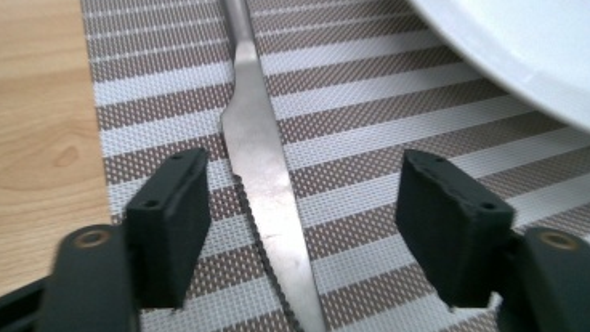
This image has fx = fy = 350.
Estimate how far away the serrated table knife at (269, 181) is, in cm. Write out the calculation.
True span ≈ 1.7 cm
Endpoints: (244, 188), (289, 176)
Span in pixels = √((289 - 244)² + (188 - 176)²) = 47 px
Depth = focal length · true span / span in pixels = 350 · 1.7 / 47 = 12.7 cm
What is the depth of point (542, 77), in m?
0.128
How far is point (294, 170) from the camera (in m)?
0.133
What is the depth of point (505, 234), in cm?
6.9
